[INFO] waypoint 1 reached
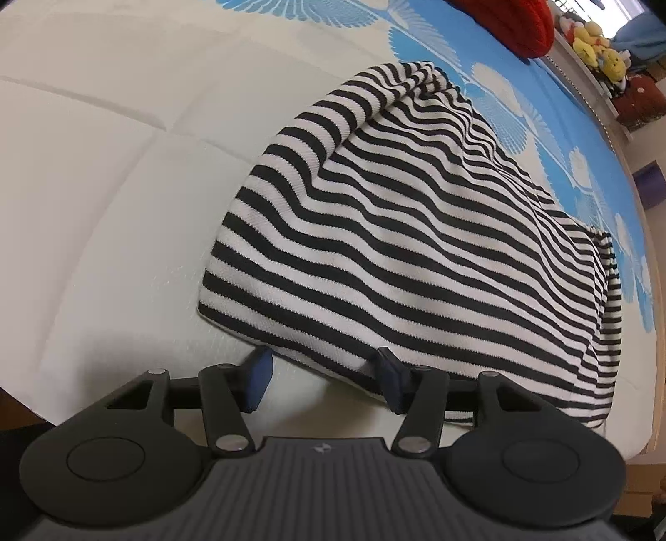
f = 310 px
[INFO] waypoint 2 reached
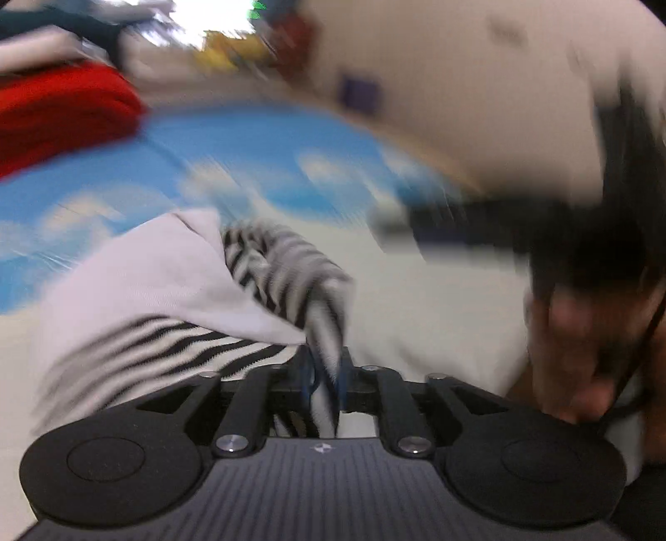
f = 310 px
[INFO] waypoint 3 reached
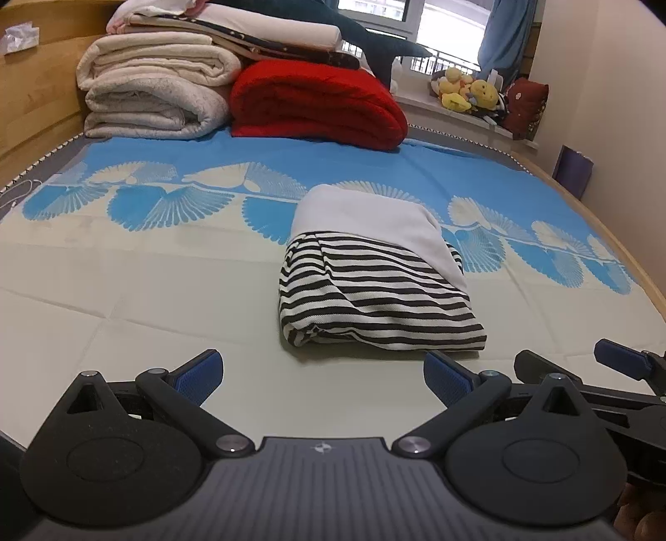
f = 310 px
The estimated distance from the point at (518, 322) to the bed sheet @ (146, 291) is 56.4 centimetres.
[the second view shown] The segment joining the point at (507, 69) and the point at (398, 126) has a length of 63.6 centimetres.
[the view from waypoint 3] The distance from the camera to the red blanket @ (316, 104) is 82.7 centimetres.
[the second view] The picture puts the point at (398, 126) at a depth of 138.4 centimetres.
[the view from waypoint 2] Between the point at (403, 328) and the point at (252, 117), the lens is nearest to the point at (403, 328).
